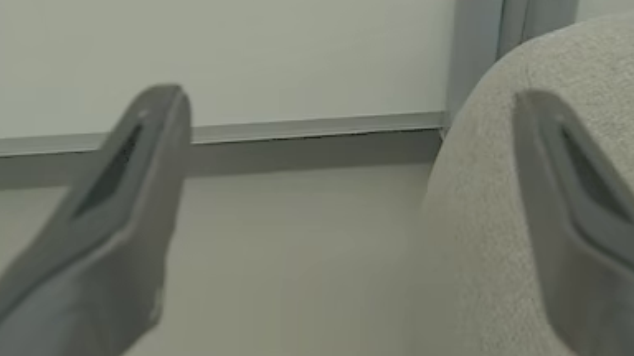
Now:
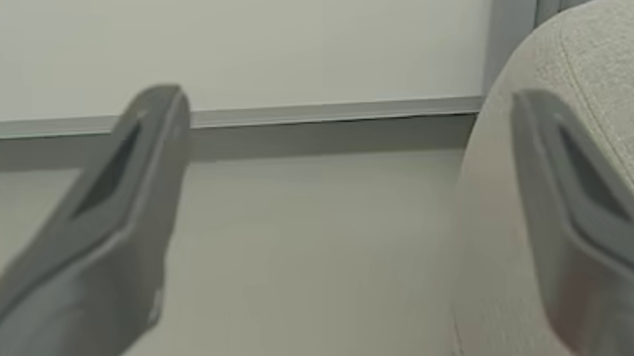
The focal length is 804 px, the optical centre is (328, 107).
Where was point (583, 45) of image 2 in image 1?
[551, 82]
